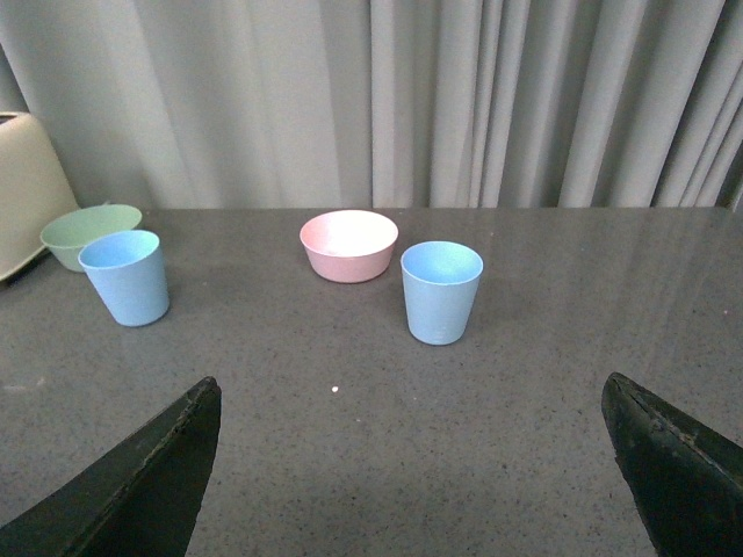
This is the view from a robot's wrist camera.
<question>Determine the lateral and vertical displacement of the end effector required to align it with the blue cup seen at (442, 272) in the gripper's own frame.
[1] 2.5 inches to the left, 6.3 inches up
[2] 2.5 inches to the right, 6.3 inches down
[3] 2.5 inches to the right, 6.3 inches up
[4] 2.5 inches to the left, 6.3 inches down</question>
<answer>[2]</answer>
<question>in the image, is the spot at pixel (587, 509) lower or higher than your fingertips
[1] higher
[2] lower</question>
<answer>[2]</answer>
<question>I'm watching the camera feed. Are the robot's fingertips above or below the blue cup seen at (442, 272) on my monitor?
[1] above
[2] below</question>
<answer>[2]</answer>
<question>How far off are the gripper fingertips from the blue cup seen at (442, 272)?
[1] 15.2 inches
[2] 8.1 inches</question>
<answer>[1]</answer>
